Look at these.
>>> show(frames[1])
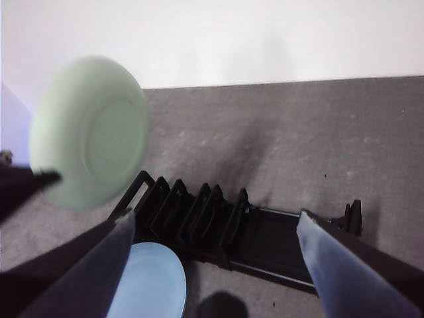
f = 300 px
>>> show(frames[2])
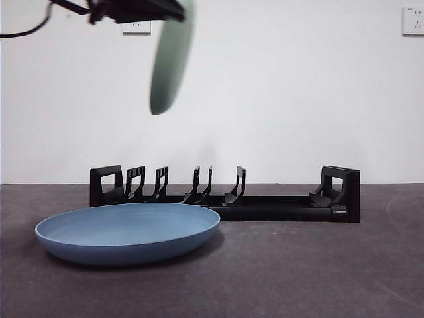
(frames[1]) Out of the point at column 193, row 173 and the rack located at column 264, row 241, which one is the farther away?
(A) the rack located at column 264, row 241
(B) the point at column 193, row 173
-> B
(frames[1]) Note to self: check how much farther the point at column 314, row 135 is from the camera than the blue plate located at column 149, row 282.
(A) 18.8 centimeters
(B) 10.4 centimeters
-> B
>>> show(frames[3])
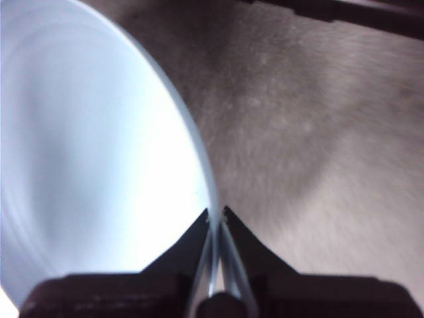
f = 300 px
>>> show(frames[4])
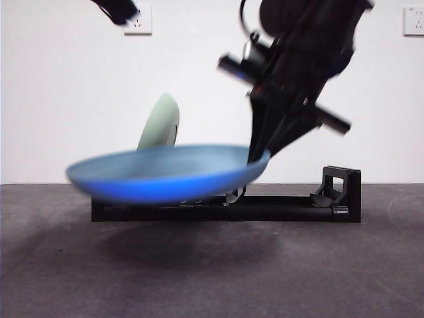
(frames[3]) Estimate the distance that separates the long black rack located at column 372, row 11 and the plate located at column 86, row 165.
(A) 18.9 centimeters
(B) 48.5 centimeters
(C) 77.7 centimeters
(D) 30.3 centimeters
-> A
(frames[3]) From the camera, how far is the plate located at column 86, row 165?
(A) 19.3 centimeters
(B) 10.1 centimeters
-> A
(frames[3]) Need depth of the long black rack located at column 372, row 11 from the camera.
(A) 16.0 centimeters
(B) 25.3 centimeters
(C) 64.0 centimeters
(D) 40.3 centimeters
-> A
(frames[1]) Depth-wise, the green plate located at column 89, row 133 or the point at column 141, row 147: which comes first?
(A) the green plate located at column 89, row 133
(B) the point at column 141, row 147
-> A
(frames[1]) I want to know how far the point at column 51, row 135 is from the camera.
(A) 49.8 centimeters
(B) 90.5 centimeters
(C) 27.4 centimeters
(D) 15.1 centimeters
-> C
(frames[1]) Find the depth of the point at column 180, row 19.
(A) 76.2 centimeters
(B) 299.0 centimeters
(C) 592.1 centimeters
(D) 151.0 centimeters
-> A
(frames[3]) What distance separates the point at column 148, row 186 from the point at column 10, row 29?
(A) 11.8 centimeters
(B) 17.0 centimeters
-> A
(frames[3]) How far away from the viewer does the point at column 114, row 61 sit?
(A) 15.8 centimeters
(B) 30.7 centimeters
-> A
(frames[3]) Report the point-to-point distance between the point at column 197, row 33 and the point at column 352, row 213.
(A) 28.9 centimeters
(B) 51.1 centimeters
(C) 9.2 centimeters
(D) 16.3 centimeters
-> D
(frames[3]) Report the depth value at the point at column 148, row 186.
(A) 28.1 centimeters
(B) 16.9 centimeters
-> B
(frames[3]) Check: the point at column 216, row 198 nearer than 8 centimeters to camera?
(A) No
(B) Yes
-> A
